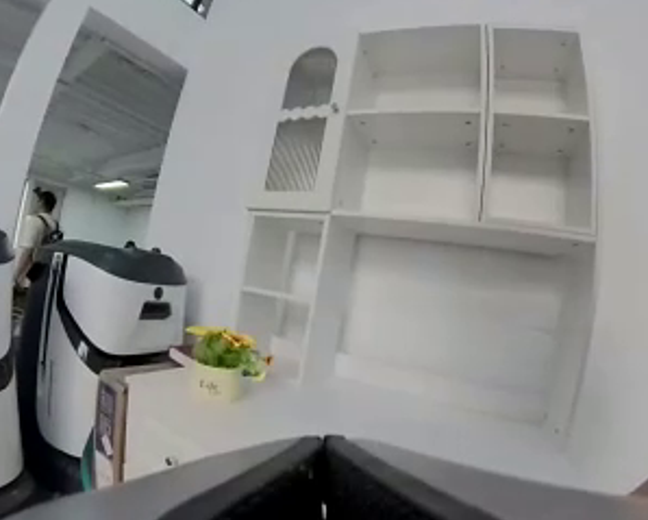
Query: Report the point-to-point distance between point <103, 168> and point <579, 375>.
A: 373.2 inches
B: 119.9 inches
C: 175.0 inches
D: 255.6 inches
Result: D
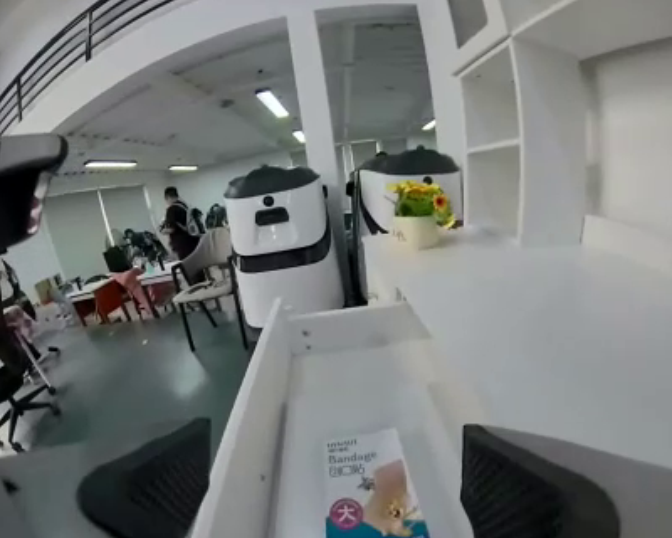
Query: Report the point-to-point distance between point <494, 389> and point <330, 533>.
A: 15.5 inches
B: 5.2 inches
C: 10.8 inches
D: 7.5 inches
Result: D
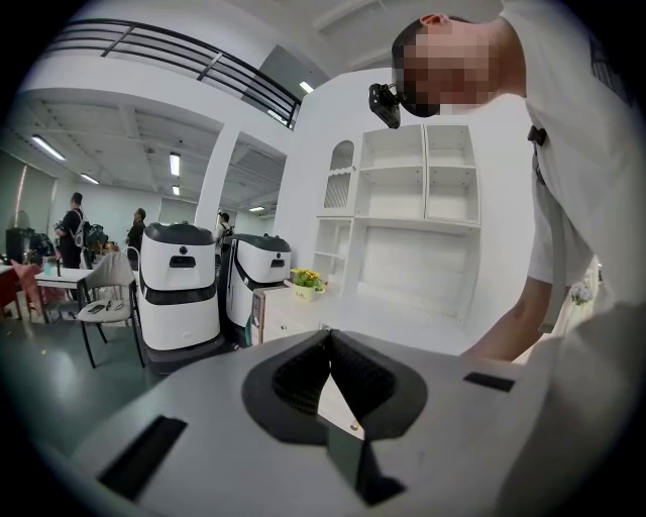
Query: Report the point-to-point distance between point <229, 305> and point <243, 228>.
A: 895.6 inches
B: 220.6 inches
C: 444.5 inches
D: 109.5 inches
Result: B
